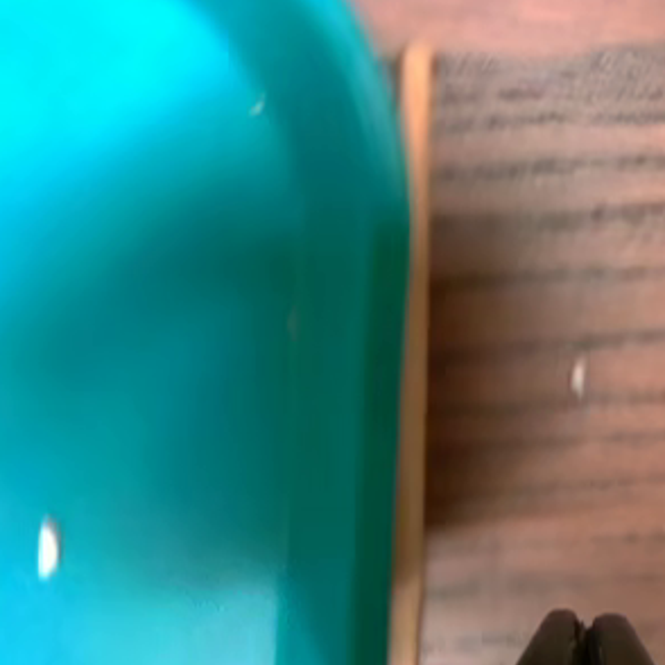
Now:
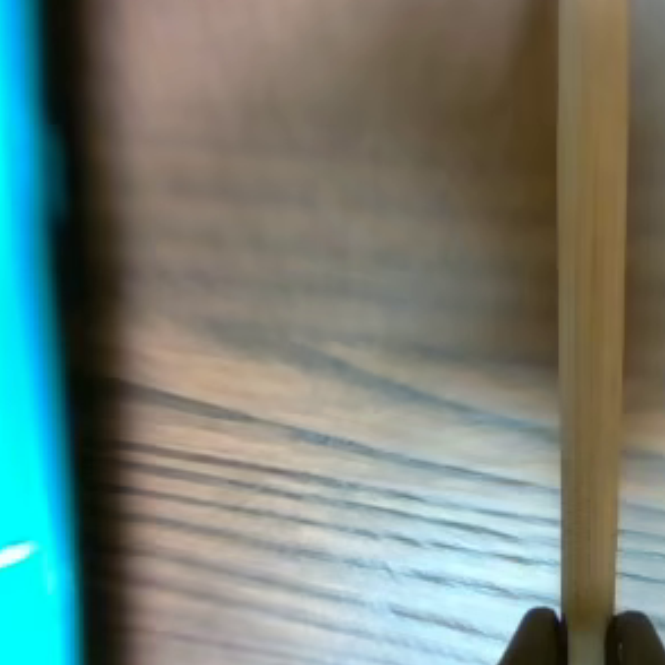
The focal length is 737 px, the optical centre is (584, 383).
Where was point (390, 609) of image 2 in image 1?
out of view
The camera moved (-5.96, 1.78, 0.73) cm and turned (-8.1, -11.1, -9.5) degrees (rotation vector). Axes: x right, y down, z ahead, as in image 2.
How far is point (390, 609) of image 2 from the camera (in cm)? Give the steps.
In image 1: out of view, so can't triangulate
Depth ≈ 12.8 cm
